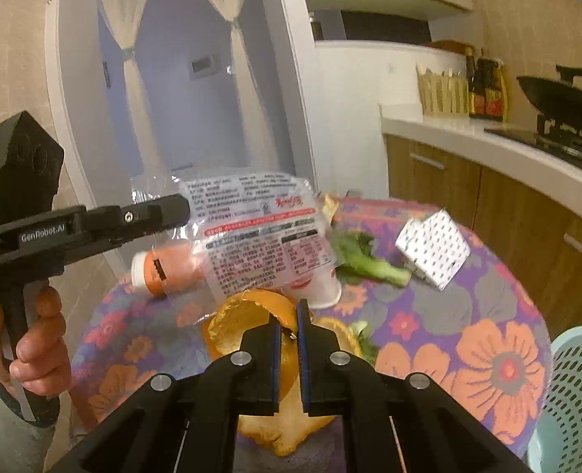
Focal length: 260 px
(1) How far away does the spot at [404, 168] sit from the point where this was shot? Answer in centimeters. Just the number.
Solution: 70.0
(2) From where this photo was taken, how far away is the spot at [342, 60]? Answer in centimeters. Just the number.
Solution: 61.3
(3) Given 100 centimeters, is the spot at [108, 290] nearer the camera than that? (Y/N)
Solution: Y.
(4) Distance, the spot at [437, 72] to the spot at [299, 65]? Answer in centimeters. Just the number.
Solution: 50.3
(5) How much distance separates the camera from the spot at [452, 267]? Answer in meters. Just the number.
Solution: 0.241
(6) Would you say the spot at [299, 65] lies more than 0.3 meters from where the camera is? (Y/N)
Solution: Y.
